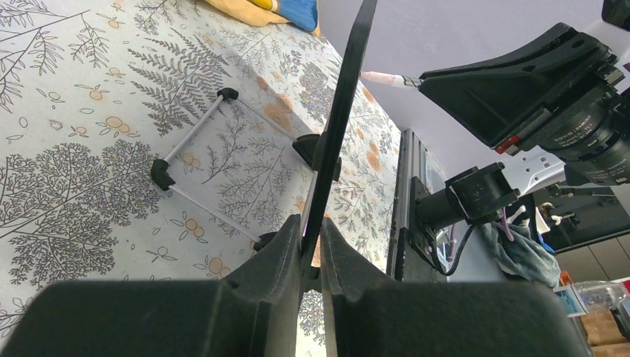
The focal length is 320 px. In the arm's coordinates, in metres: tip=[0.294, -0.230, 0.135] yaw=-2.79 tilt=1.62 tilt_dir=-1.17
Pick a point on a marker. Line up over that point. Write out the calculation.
Marker: pixel (392, 79)
Going straight down, the gripper lands at: (187, 302)
Error right in the picture ~ 0.060 m
Error up in the picture ~ 0.162 m
Picture right, in the arm's axes = (cos(yaw), sin(yaw)) = (cos(-2.79), sin(-2.79)) = (-0.939, -0.344)
Picture up, in the arm's axes = (-sin(yaw), cos(yaw)) = (0.344, -0.939)
Move = error right * picture right + error up * picture up = 0.060 * (-0.939, -0.344) + 0.162 * (0.344, -0.939) = (-0.001, -0.173) m
Goal = tip + move = (0.294, -0.230) + (-0.001, -0.173) = (0.293, -0.403) m
Length of the move = sqrt((-0.001)**2 + (-0.173)**2) = 0.173 m
Lined up before the move (within 0.02 m)? 0.173 >= 0.02, so no
